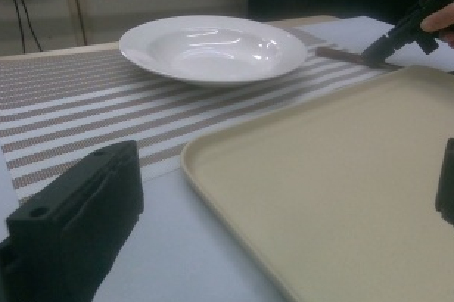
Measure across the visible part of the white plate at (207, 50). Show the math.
Actual size ≈ 20.3 cm
Edge pixels: (121, 51), (305, 51)
Size in pixels = 305 − 121 = 184 px
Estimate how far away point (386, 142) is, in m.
0.289
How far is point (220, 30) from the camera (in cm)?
44.2
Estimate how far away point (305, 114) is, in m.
0.315
